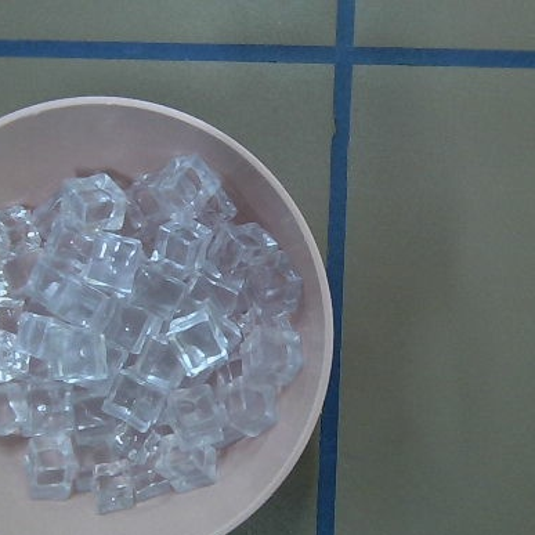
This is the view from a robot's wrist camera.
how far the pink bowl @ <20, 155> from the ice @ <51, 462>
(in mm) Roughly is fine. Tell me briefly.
Around 149 millimeters, point to point.
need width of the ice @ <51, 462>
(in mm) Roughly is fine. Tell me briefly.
Looks like 26 millimeters.
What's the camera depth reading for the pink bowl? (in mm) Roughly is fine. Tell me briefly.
Roughly 294 millimeters.
